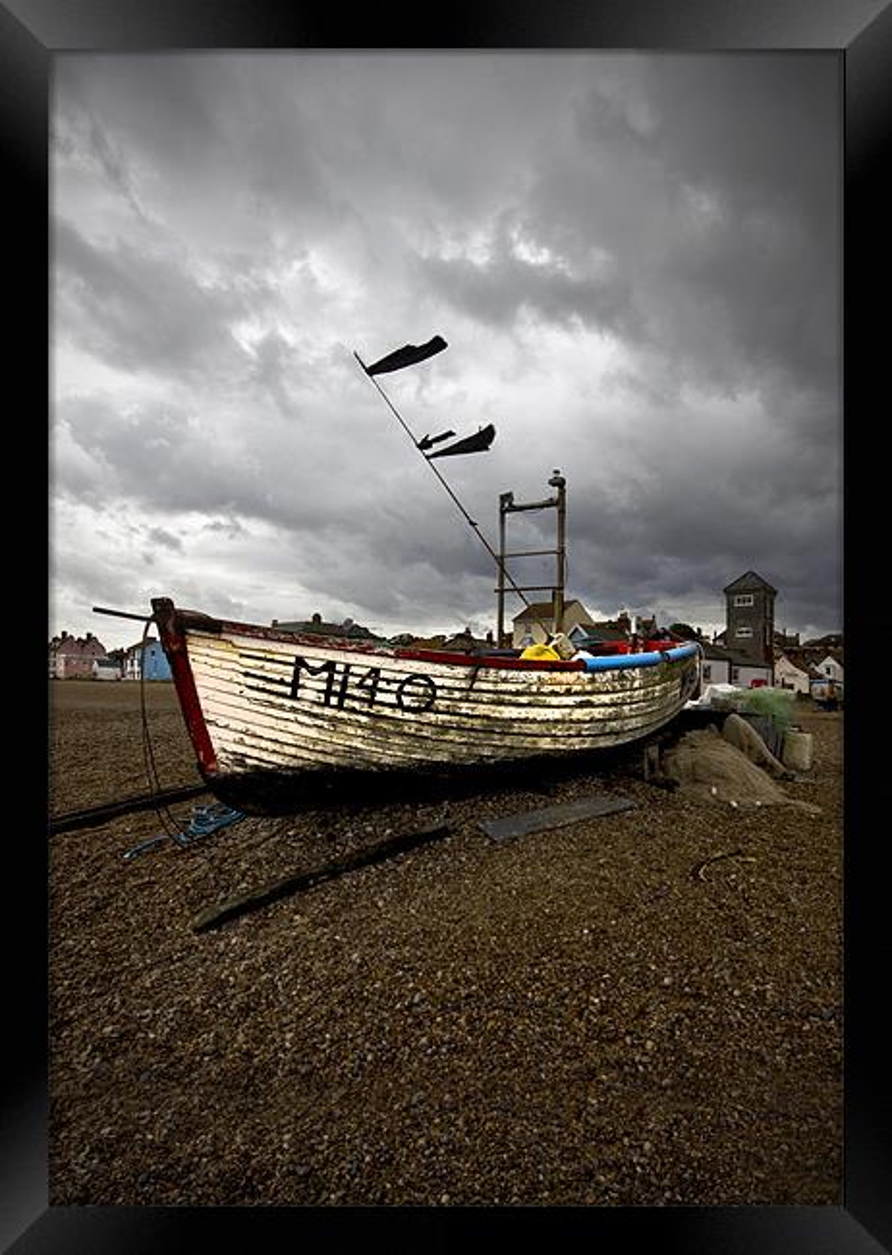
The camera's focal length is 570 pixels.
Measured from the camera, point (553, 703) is fifteen feet away.
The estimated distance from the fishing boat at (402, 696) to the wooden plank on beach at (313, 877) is four feet.
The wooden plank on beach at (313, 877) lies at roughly twelve feet from the camera.
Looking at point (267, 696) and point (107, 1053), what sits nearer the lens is point (107, 1053).
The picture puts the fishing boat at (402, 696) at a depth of thirteen feet.
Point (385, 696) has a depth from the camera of thirteen feet.
